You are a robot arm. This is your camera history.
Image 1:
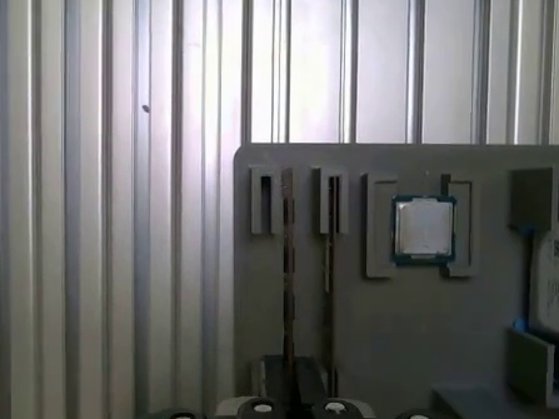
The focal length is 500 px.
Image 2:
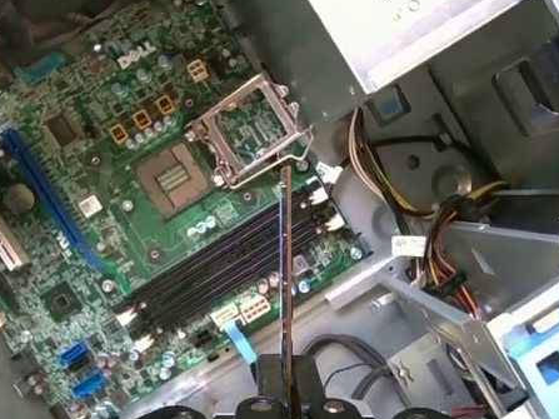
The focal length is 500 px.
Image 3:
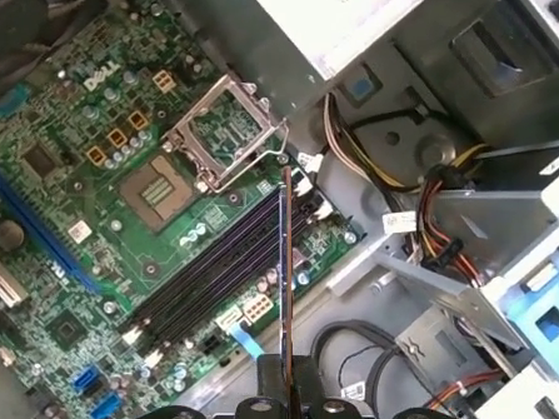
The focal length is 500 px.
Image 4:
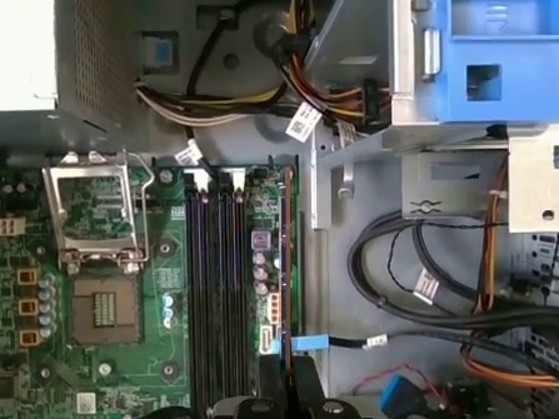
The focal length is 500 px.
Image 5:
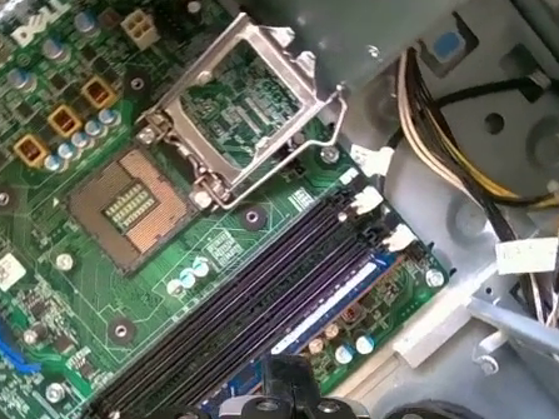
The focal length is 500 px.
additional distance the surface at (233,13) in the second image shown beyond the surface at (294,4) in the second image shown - 122 mm.
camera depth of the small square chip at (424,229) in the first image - 276 mm.
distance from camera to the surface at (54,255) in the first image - 275 mm.
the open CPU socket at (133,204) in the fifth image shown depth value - 207 mm.
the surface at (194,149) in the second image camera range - 335 mm.
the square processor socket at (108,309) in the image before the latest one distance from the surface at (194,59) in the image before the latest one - 162 mm.
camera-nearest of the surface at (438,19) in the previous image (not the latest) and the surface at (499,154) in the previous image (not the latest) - The surface at (438,19) in the previous image (not the latest).
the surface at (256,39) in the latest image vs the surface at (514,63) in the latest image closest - The surface at (256,39) in the latest image.
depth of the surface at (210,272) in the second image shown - 333 mm.
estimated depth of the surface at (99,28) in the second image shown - 327 mm.
